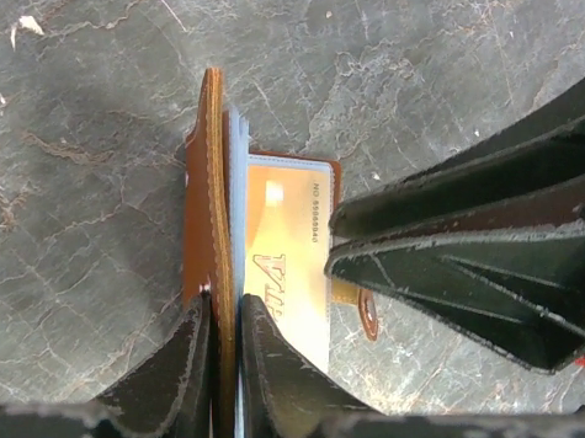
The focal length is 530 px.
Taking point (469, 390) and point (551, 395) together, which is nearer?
point (469, 390)

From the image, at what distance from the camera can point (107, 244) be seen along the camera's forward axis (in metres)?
0.189

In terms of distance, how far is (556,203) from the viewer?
0.490ft

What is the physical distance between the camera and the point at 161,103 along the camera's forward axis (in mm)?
195

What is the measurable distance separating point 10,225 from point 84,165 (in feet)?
0.106

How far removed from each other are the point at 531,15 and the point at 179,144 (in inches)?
8.62

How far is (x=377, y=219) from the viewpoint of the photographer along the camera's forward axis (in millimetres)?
187

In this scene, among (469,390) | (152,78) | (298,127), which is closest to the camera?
(152,78)

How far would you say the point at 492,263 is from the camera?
0.169 metres

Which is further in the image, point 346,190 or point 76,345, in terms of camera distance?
point 346,190

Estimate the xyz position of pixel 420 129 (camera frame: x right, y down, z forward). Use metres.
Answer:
(0.062, -0.043, 0.270)

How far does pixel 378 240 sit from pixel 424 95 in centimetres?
12.3

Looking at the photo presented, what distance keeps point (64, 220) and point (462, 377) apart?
23.6 cm

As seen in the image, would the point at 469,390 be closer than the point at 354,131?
No

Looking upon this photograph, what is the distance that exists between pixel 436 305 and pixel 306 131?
3.67 inches

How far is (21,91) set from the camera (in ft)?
0.551

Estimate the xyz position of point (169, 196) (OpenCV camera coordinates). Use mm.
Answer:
(-47, -9, 200)

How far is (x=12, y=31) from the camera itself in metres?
0.165

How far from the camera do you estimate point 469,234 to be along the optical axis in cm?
15.8

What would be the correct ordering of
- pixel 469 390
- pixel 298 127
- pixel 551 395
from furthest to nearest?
1. pixel 551 395
2. pixel 469 390
3. pixel 298 127

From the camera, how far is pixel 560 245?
0.161 metres

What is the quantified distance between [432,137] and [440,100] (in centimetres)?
1.9

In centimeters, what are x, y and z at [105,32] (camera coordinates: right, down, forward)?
(-6.5, -6.5, 18.1)
